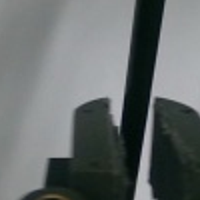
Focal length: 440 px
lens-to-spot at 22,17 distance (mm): 228
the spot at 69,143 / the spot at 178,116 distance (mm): 101
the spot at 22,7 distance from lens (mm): 231
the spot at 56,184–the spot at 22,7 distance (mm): 163
